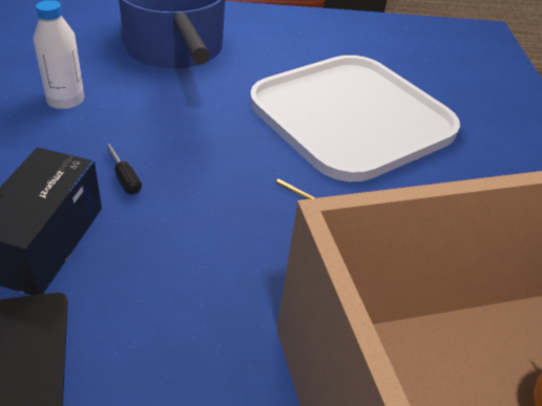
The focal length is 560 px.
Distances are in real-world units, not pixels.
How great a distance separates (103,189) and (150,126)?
0.443 feet

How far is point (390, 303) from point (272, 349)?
0.117 metres

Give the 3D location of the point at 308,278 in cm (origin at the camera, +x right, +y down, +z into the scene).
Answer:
(2.7, 5.5, 41.7)

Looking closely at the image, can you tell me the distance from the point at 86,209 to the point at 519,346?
44.9 centimetres

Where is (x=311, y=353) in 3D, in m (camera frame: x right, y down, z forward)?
(0.030, 0.114, 0.434)

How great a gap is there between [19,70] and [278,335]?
58.6 cm

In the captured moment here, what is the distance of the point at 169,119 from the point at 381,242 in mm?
408

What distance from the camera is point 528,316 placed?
1.881 ft

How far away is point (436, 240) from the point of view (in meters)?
0.477

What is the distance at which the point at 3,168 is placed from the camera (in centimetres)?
66.1

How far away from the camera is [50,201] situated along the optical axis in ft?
1.730

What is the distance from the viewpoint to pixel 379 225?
44.3 cm

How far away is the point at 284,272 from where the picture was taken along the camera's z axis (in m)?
0.587

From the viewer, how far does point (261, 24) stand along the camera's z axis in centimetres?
99.0

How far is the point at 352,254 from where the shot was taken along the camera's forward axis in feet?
1.512

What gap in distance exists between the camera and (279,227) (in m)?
0.633

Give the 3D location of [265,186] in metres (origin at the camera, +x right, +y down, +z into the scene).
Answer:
(-0.007, -0.021, 0.680)
